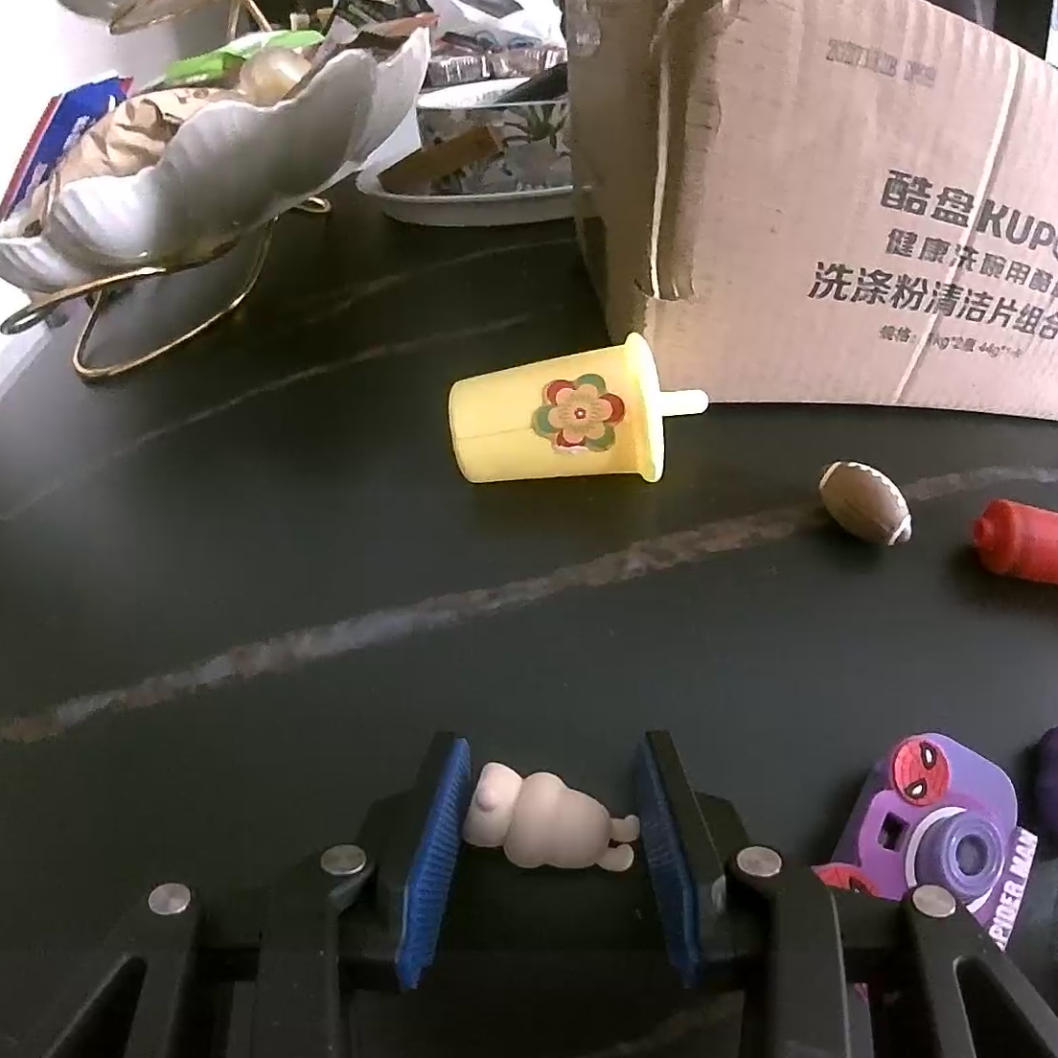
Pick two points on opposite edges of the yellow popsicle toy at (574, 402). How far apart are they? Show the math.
True size: about 3.4 cm
Edge pixels: (562, 356), (594, 474)
Size in the image = sqrt((594 - 562)^2 + (474 - 356)^2) = 122 px
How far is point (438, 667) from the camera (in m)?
0.145
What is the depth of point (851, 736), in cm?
12.9
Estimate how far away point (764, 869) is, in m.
0.072
